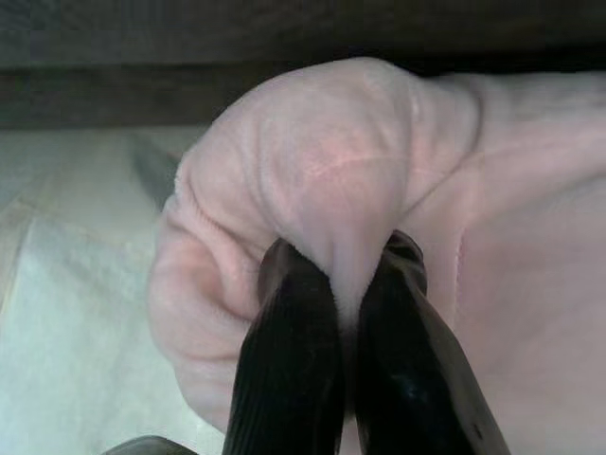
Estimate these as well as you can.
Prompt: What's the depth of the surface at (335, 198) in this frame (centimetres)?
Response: 7.2cm

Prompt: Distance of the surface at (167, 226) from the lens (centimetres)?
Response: 10.7cm

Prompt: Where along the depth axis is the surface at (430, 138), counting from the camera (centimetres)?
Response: 9.6cm

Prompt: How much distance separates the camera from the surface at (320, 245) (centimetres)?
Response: 6.9cm

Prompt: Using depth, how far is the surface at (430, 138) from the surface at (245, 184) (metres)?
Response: 0.047m

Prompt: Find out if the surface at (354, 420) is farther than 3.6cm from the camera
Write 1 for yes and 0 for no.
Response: 1

